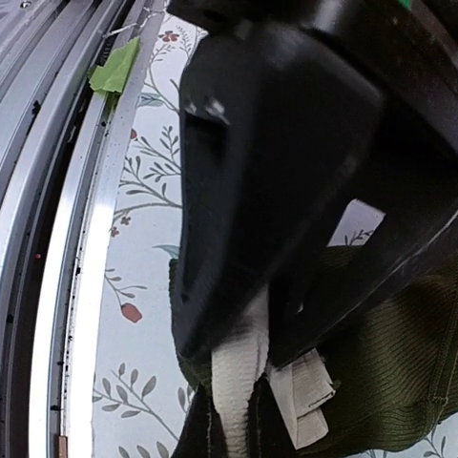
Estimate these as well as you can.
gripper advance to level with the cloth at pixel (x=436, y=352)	0.9 cm.
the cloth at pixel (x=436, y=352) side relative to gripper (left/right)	Right.
